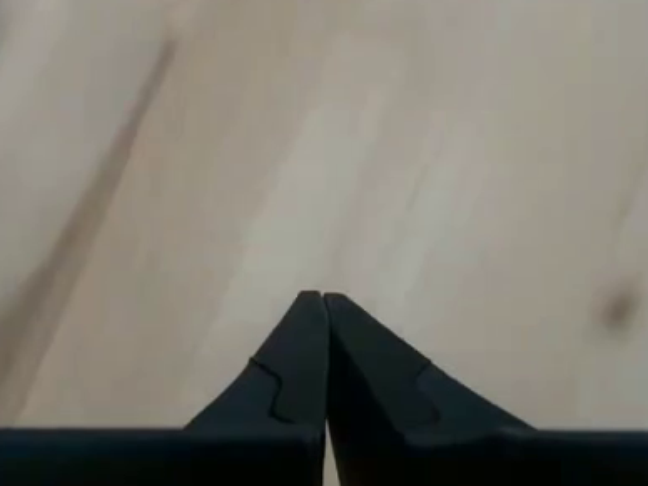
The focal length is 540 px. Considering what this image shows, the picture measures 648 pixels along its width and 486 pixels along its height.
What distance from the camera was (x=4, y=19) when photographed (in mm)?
153

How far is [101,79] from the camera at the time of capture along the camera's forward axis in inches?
5.88

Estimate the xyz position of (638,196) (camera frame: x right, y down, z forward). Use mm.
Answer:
(81, -12, 146)

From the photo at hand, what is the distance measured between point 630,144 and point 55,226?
0.507 ft

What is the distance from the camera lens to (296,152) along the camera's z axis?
0.479 ft

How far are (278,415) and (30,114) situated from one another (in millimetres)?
129

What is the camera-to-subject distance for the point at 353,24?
155 millimetres

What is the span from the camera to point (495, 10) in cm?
15.7

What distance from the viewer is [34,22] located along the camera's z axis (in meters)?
0.153

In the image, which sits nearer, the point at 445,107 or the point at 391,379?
the point at 391,379

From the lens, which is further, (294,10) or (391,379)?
(294,10)

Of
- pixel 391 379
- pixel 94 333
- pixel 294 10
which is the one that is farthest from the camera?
pixel 294 10

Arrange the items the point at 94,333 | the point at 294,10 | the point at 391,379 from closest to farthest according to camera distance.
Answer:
the point at 391,379 → the point at 94,333 → the point at 294,10

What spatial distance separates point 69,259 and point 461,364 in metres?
0.104

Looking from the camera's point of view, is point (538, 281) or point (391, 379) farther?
point (538, 281)

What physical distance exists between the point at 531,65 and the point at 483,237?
5.1 cm

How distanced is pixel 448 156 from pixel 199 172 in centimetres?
6.7

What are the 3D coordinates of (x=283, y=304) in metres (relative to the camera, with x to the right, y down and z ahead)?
(-0.011, 0.016, 0.137)

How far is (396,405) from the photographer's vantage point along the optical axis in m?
0.065

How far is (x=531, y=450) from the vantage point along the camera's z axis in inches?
1.46

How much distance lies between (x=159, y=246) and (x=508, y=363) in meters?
0.092

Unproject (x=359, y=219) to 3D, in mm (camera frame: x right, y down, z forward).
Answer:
(9, -6, 143)

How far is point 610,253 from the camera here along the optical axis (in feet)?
0.468
